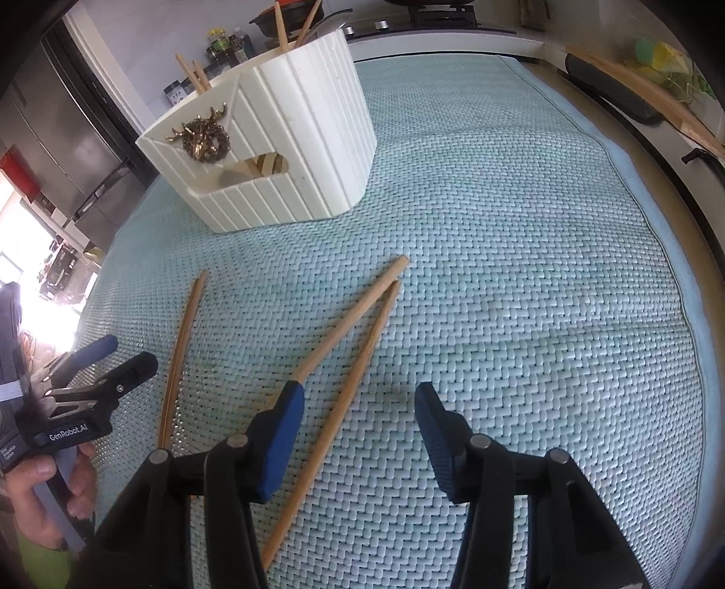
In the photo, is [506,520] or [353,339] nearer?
[506,520]

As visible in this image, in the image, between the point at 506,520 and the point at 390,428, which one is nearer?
the point at 506,520

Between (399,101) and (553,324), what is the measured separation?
0.326m

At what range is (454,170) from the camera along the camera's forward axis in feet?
0.639

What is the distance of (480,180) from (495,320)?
4.72 inches

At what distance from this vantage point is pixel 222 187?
0.584 ft

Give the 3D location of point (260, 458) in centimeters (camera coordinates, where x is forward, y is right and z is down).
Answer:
(6.8, -2.7, 4.1)

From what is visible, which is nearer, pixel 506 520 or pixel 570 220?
pixel 506 520

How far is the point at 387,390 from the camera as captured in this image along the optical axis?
0.447 ft

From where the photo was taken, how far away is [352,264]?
0.569 ft

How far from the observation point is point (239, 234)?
22.9 cm

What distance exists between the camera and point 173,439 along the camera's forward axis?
0.150 m

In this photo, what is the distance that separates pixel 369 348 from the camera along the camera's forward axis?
0.477ft

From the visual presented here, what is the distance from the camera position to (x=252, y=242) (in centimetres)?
21.4

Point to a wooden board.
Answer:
(643,94)

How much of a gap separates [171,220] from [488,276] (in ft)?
1.223

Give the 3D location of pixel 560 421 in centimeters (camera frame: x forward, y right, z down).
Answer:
(10.4, 10.0, 5.3)

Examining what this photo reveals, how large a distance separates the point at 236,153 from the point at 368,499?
0.214 meters
